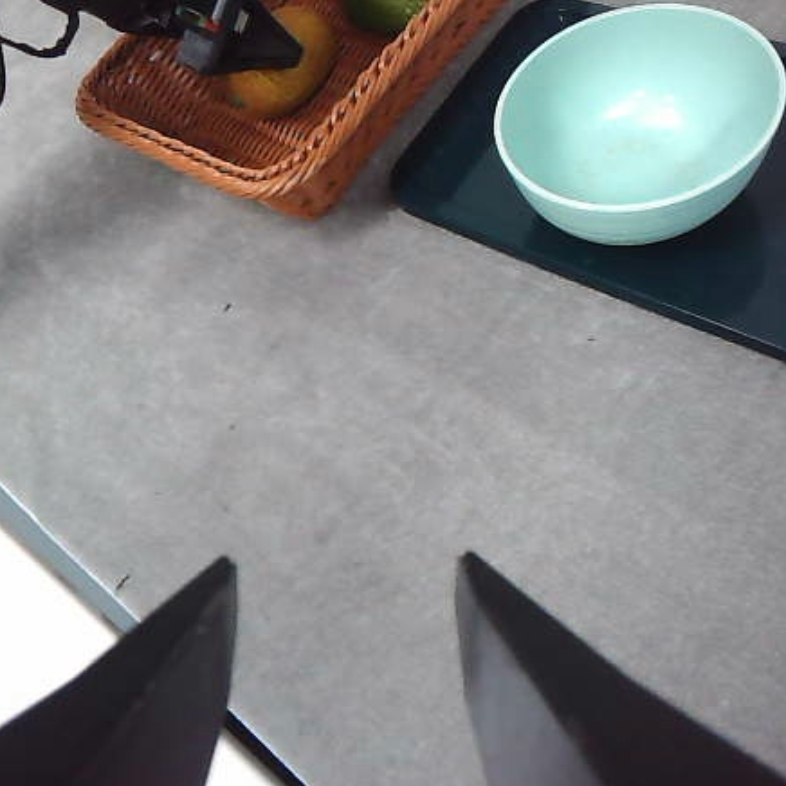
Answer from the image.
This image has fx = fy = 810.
Looking at the image, is the yellowish fruit situated on the gripper's left or right? -> Left.
I want to point straight at the yellowish fruit. In my camera view, up or down? -> Up.
What lateral correction lines the TCP up with the bowl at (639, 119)? -> Right by 5.8 in.
Robot, how far forward along the gripper's axis is the yellowish fruit from your fingertips? -> 15.5 in.
How far away along the pointing direction is the bowl from the gripper fingertips? -> 12.8 in.
Vertical offset of the bowl w.r.t. gripper axis, end-effector frame. -> Up by 1.9 in.
